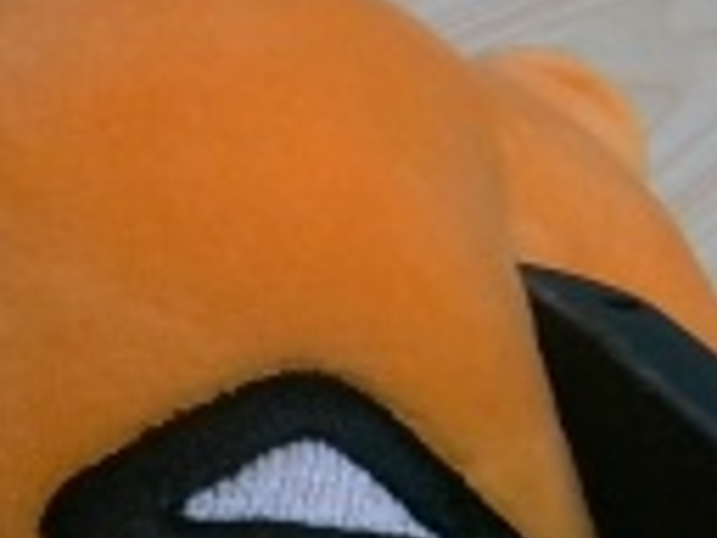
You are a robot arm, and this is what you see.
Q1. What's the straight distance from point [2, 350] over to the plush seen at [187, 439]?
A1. 0.013m

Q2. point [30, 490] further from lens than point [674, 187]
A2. nope

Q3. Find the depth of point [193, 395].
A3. 0.077m

